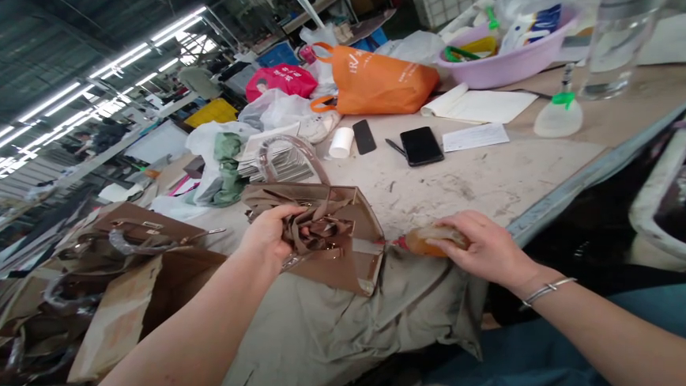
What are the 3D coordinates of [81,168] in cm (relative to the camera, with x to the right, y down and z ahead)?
(-499.4, -62.9, 492.2)

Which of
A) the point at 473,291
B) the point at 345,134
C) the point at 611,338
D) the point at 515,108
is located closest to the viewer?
the point at 611,338

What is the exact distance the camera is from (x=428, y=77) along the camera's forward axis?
699 millimetres

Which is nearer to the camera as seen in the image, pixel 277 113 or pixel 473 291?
pixel 473 291

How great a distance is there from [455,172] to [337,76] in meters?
0.542

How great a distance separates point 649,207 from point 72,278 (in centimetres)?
112.7

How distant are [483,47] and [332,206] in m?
0.716

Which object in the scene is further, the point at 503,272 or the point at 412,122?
the point at 412,122

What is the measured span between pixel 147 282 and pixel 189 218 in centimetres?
42.0

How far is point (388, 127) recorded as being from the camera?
71.8cm

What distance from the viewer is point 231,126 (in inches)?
34.38

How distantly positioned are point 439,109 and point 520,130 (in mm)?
228

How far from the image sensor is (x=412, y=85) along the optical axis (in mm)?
656

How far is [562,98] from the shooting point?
0.384m

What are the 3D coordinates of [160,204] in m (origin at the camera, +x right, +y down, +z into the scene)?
(-0.721, 0.061, 0.999)

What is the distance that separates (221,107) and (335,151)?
394.2cm

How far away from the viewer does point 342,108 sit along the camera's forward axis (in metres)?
0.848

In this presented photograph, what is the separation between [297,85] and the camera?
114.6 centimetres

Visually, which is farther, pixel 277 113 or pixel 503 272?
pixel 277 113

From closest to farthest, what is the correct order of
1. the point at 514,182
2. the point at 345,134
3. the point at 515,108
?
1. the point at 514,182
2. the point at 515,108
3. the point at 345,134

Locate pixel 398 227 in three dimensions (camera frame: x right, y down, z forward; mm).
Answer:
(108, 88, 464)

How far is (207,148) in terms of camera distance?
0.747 m

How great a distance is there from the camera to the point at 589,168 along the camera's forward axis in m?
0.370
